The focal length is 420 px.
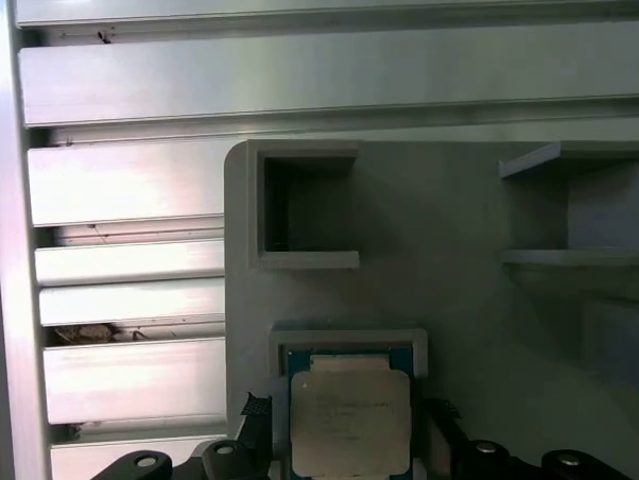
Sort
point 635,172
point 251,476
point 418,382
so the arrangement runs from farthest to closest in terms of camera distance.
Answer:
point 418,382
point 635,172
point 251,476

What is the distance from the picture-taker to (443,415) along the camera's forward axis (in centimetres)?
13.4

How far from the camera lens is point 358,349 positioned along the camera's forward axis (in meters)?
0.151

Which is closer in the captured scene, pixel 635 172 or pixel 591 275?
pixel 635 172

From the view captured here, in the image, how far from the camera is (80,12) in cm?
16.8

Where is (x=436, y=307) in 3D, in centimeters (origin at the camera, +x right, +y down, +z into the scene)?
(4.6, 2.6, 16.3)

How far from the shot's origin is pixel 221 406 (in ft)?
0.549

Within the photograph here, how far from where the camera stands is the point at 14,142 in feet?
0.548

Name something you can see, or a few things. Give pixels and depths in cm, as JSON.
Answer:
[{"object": "grey plastic tray", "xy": [450, 235], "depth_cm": 16.3}, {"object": "cpu", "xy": [351, 421], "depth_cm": 14.7}]

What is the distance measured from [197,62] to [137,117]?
3.3 cm

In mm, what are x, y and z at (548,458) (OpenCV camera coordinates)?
(57, 55, 102)

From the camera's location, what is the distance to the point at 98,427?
17.0cm

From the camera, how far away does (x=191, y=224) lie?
0.169 metres

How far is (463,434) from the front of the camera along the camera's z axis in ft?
0.398

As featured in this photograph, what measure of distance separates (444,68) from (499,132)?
0.112 ft

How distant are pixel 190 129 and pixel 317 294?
8.4 cm

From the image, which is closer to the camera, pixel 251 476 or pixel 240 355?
pixel 251 476

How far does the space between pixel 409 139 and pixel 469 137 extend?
2.5cm
